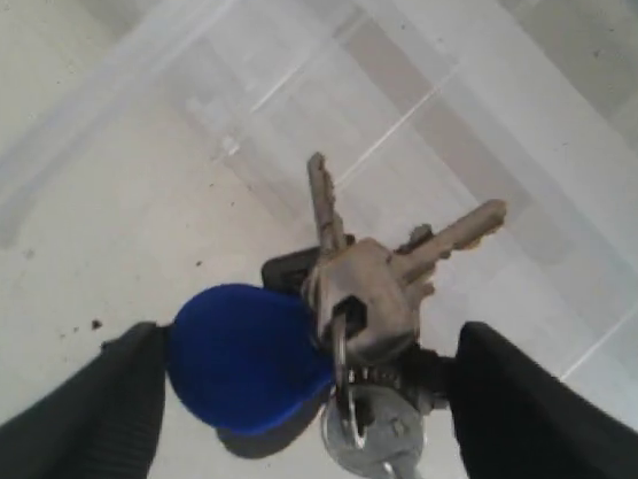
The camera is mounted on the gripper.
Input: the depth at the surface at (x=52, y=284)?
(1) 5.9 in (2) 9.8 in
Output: (2)
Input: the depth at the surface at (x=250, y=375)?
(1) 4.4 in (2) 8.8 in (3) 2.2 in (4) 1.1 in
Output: (1)
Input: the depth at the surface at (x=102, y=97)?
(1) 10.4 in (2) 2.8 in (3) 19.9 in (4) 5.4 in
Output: (1)
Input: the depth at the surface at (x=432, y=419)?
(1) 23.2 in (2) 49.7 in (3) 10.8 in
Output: (3)
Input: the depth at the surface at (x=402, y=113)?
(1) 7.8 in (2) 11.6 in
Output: (2)
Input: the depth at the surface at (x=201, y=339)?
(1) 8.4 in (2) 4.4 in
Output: (2)
